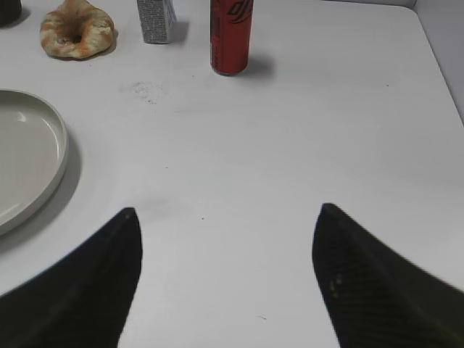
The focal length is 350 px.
Measured sideways from the fingers, the position of the plate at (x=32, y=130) is 23.2 centimetres to the left.
Ignoring sideways offset, the plate is ahead of the fingertips along the gripper's axis by 31.5 centimetres.
